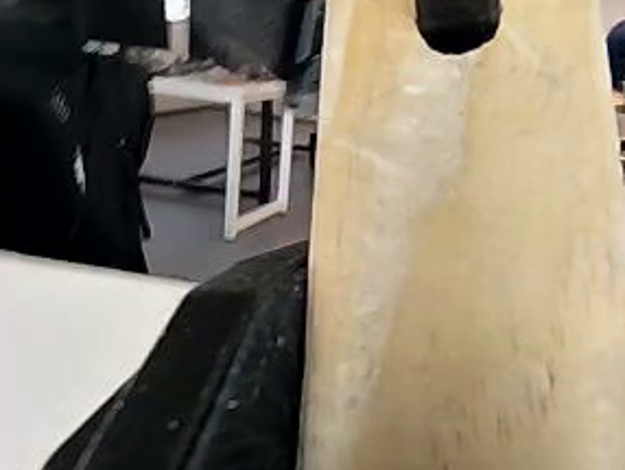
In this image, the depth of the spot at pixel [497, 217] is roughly 0.072 m.
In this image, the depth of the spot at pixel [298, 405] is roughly 0.075 m.
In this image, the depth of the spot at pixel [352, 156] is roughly 0.077 m.
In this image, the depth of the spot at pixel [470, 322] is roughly 0.071 m.
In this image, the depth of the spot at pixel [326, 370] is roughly 0.074 m.
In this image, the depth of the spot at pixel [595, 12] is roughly 0.077 m.
